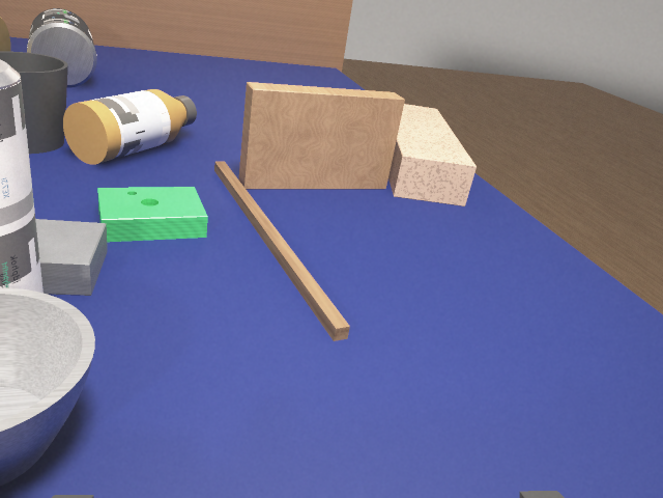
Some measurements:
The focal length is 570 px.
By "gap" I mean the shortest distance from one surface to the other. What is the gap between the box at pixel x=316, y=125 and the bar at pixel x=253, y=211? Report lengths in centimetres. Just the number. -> 0.5
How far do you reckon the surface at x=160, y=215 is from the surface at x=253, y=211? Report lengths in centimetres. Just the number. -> 7.6
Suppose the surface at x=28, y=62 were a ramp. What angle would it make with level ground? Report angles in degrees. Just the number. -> 84
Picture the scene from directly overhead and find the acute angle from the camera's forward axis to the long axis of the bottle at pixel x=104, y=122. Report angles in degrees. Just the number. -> 23
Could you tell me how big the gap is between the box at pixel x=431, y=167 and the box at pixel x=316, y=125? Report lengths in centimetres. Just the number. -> 0.6
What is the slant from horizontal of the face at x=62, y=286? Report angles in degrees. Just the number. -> 90
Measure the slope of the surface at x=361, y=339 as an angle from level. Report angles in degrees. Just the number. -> 0
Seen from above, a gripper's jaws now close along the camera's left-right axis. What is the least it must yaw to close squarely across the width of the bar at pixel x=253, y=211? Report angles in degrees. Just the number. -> 30
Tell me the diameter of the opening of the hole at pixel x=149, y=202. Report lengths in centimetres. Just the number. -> 1.2
